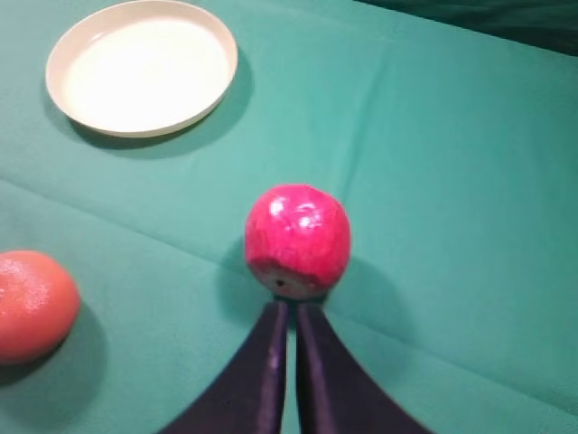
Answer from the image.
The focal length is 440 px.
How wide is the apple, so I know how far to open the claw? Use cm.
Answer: 7.2cm
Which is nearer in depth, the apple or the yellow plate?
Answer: the apple
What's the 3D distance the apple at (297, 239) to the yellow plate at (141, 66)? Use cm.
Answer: 28.6cm
